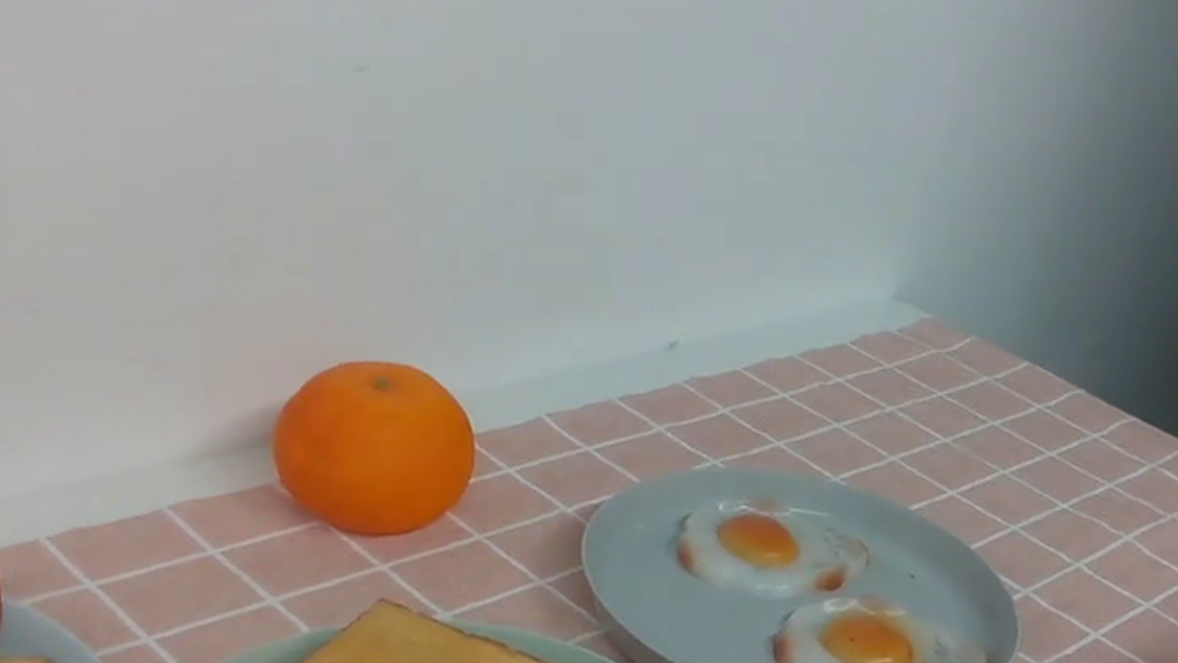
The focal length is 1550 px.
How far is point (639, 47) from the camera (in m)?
0.716
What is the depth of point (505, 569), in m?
0.637
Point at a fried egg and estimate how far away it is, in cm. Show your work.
Position in the image: (862, 651)
Endpoints: (773, 647), (987, 662)
Size in the image = √((987 - 773)² + (662 - 647)²) = 215 px
Actual size ≈ 8.9 cm
Depth = focal length × actual size / size in the image = 1550 × 8.9 / 215 = 64.2 cm
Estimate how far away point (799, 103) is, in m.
0.819
